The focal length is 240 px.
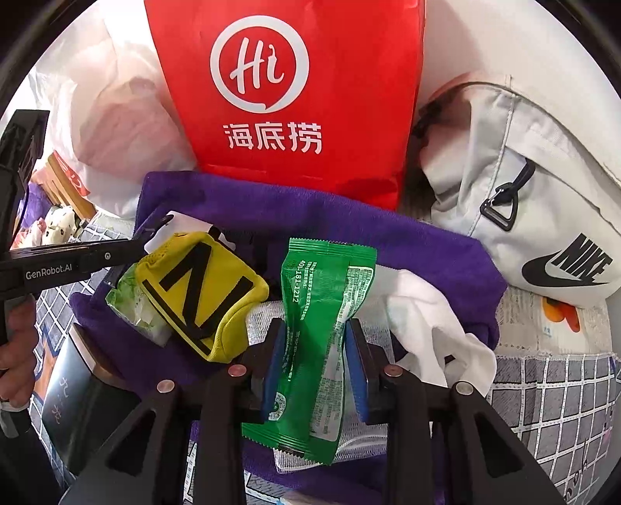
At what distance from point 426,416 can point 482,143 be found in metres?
0.187

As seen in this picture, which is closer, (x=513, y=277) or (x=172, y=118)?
(x=513, y=277)

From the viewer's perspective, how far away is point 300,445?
0.292 feet

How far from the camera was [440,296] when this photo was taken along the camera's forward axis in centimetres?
13.0

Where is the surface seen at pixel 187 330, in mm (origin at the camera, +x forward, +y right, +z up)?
(148, -91, -47)

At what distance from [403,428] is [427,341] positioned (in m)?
0.069

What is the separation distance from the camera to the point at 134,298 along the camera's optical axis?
159mm

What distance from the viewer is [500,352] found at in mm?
151

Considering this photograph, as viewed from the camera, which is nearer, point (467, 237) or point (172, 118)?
point (467, 237)

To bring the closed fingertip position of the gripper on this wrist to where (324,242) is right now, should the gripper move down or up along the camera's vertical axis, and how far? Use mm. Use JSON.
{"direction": "up", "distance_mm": 50}

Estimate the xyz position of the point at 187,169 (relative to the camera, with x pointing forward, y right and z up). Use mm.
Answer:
(255, -163, 121)

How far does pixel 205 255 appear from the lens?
0.561 feet

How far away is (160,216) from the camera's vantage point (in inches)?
8.62

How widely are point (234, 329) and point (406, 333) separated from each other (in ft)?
0.350

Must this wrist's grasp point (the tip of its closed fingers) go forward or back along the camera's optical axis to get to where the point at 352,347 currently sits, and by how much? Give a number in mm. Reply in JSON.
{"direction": "back", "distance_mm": 35}

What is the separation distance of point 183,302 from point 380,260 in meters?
0.162

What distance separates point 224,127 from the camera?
0.184m

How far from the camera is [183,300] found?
0.513 feet

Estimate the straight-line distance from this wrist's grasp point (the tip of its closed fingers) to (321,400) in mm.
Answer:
39

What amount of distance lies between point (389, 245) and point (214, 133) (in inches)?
7.72

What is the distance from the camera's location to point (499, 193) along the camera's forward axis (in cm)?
14.5

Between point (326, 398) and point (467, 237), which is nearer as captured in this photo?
point (326, 398)

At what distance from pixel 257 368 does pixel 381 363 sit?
46mm

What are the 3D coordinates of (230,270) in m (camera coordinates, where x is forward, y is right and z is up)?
(0.171, -0.064, -0.004)

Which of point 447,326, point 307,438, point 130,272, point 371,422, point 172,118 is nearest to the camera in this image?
point 371,422

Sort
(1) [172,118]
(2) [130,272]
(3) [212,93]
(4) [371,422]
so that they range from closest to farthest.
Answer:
(4) [371,422] < (3) [212,93] < (2) [130,272] < (1) [172,118]

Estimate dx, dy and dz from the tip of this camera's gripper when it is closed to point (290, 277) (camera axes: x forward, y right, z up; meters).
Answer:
(0.008, -0.016, 0.029)
